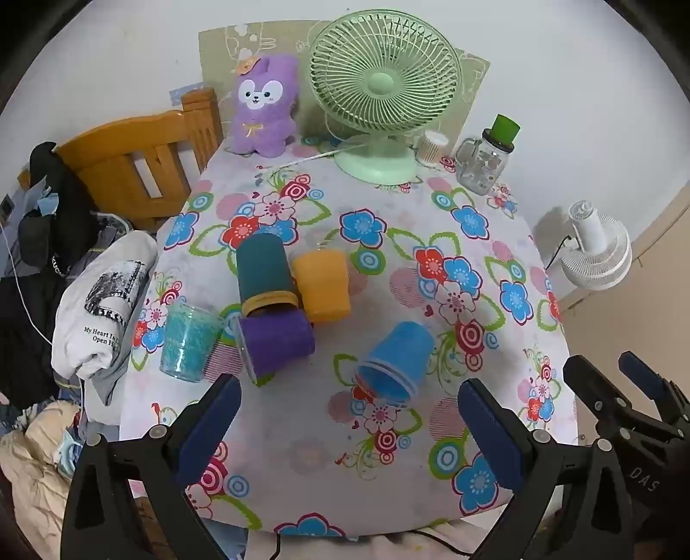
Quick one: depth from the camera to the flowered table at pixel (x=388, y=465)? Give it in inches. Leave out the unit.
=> 10.3
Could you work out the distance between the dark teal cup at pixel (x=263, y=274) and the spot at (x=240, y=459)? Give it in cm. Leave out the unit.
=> 21.7
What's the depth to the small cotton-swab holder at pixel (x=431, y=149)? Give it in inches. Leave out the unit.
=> 18.9
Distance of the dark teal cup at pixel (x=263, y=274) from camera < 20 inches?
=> yes
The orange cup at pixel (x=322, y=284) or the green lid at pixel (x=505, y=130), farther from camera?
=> green lid
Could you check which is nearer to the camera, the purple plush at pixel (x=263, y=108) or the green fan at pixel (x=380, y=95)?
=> green fan
